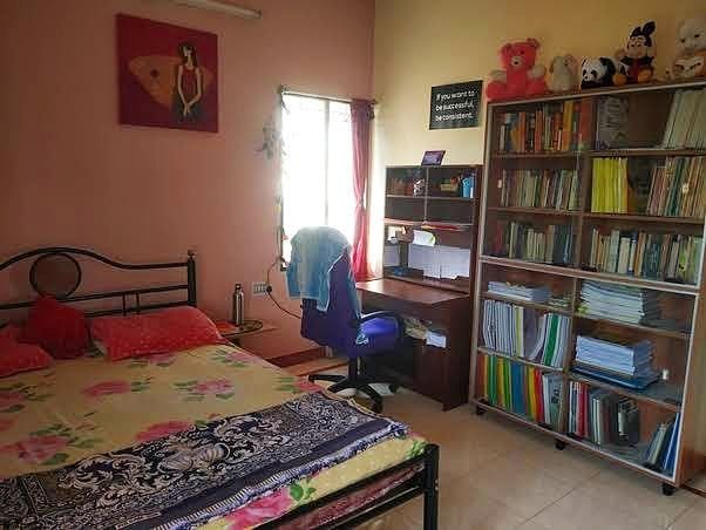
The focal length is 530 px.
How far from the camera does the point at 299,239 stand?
3.38 meters

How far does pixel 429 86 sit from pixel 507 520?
120 inches

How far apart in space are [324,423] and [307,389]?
39cm

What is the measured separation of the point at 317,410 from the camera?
222 cm

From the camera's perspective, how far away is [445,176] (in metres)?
3.87

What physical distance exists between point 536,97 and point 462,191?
829 millimetres

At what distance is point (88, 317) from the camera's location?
3.19 metres

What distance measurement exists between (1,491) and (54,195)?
1.90 metres

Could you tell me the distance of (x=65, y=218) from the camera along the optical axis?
10.1ft

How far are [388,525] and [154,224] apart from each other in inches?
89.9

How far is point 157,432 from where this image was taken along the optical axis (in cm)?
204

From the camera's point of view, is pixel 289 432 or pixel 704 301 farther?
pixel 704 301

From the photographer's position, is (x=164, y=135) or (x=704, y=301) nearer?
(x=704, y=301)

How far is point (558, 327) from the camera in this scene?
310cm

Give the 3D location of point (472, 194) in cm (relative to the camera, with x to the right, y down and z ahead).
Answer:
(81, -48, 361)

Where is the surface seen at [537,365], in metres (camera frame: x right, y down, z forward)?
(1.11, 0.60, 3.19)

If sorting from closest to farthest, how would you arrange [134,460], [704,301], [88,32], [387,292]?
[134,460], [704,301], [88,32], [387,292]

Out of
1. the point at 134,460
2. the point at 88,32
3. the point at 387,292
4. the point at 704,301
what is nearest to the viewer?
the point at 134,460

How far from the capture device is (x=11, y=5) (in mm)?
2807

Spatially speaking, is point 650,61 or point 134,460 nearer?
point 134,460

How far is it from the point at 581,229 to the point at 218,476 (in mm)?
2287

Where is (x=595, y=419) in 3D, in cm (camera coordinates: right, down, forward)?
(134, 85, 293)

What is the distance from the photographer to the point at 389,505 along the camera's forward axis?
192cm
